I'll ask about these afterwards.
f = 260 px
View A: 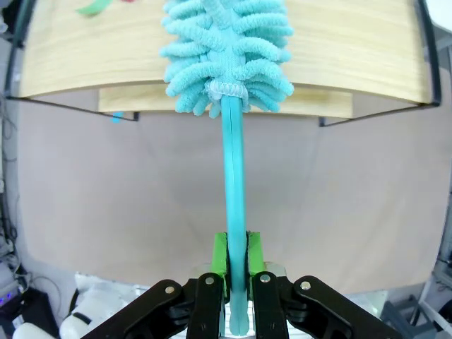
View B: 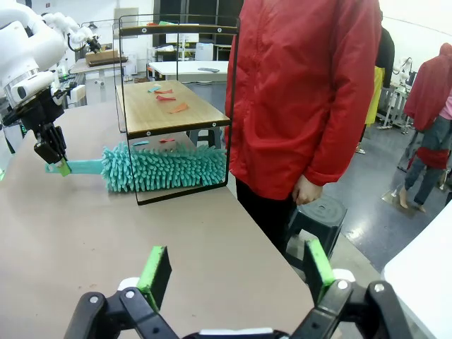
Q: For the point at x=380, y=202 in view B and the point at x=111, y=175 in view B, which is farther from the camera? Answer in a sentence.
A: Of the point at x=380, y=202 in view B and the point at x=111, y=175 in view B, the one with the larger depth is the point at x=380, y=202 in view B.
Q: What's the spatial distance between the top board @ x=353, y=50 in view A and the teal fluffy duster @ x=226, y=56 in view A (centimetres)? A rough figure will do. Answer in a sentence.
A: Between the top board @ x=353, y=50 in view A and the teal fluffy duster @ x=226, y=56 in view A, the distance is 12 cm.
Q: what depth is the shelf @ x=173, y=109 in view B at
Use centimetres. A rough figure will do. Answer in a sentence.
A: The shelf @ x=173, y=109 in view B lies at roughly 54 cm from the camera.
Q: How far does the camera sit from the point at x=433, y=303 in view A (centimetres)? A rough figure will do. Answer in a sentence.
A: The camera's distance to the point at x=433, y=303 in view A comes out to 145 cm.
